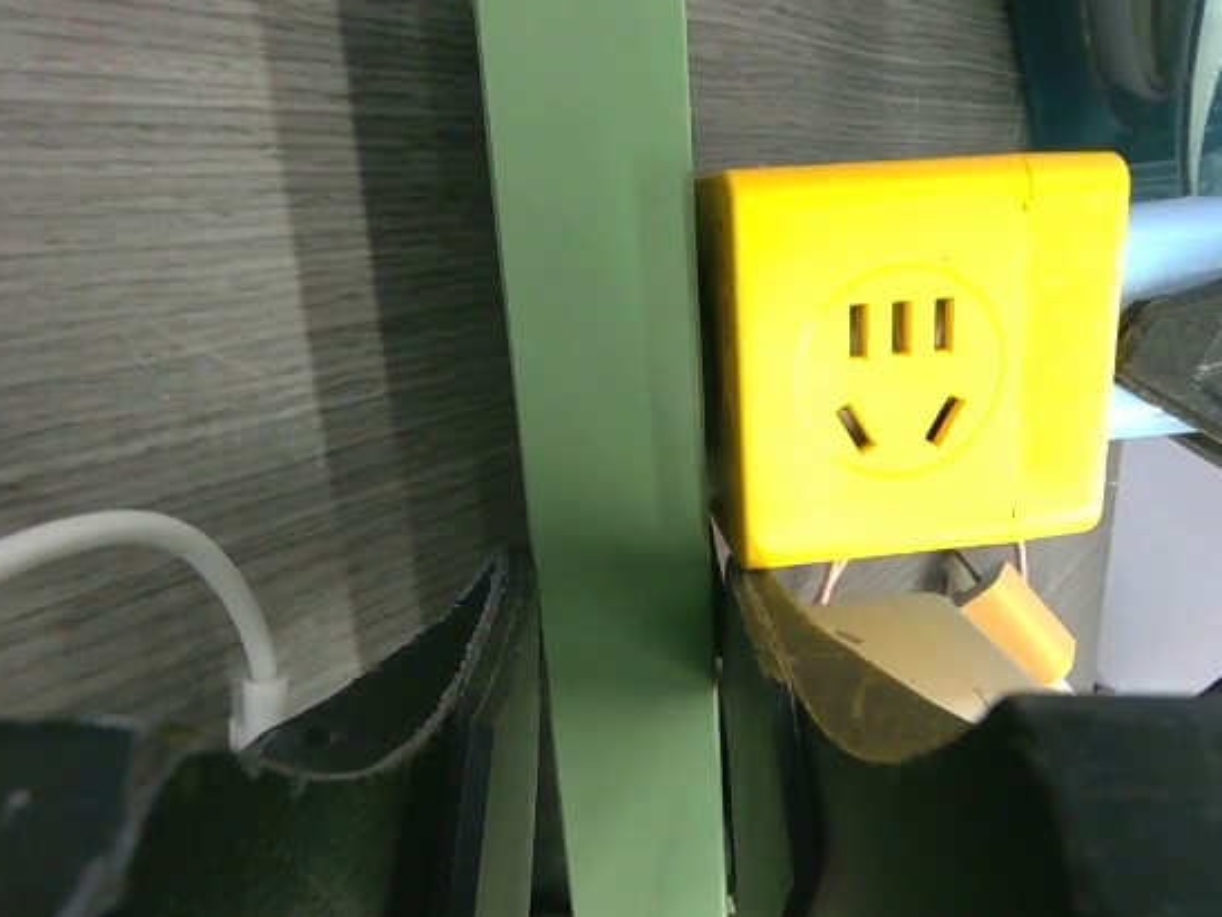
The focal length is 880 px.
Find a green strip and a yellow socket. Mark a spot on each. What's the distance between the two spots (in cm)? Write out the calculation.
Green strip: pixel (598, 375), depth ≈ 12.5 cm
Yellow socket: pixel (906, 353), depth ≈ 12.6 cm
Gap in the image plane ≈ 4.4 cm
Depth gap = 12.6 − 12.5 = 0.1 cm
Total distance = √(gap in the image plane² + depth gap²) = √(4.4² + 0.1²) = 4.4 cm
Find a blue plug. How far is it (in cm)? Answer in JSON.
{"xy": [1207, 230], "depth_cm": 15.2}
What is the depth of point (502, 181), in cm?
11.8
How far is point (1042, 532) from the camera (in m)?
0.136
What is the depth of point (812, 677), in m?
0.091
